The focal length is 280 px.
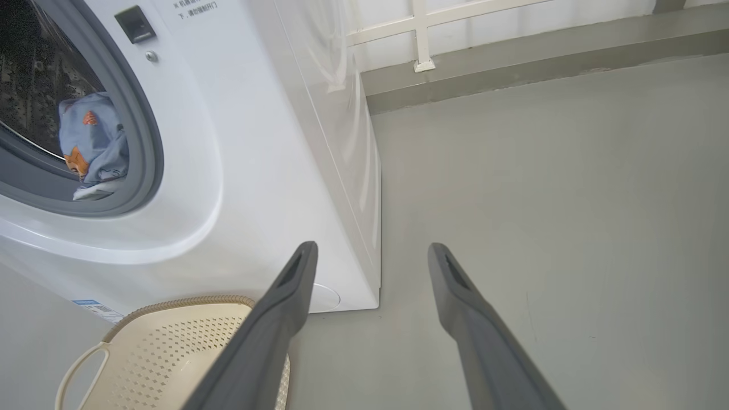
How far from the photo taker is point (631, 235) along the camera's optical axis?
0.428m

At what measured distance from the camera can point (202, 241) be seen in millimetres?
333

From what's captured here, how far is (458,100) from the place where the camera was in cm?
85.3

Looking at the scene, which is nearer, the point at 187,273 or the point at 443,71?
the point at 187,273

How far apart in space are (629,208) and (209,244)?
64.8cm

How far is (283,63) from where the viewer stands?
0.200 m

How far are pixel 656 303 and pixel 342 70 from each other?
527mm

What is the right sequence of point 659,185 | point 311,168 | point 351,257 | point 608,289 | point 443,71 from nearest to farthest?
point 311,168 < point 351,257 < point 608,289 < point 659,185 < point 443,71

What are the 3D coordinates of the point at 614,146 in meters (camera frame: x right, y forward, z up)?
(0.514, 0.560, 0.121)

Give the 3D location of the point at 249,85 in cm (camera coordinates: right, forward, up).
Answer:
(-8.0, 19.6, 8.4)

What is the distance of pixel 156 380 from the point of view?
45.6 centimetres

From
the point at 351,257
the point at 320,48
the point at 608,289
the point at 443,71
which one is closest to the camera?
the point at 320,48

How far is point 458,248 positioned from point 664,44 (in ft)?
2.775

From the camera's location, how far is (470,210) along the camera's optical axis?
55.1 centimetres

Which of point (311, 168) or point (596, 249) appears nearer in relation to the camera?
point (311, 168)

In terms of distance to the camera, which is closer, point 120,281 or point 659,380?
point 659,380

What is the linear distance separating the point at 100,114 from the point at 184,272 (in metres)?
0.221

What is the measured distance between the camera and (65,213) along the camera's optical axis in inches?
13.48

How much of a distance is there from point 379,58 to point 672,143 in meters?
0.815

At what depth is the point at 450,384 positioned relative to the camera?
1.204 ft

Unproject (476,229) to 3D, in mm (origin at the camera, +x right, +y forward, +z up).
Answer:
(209, 518, -46)

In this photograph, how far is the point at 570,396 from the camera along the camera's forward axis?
12.64 inches

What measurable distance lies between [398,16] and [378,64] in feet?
0.550
